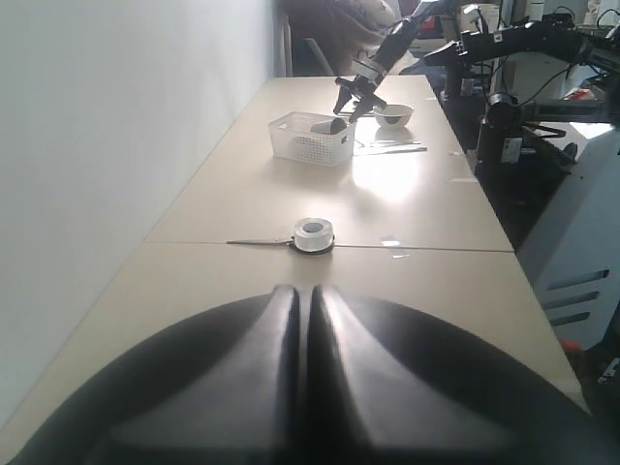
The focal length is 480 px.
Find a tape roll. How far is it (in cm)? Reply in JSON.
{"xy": [313, 234], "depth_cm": 78.8}
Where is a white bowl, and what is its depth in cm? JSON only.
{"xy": [392, 116], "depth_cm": 126.9}
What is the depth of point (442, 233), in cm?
82.4
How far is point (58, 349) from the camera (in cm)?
62.9
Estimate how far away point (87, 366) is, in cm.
60.1
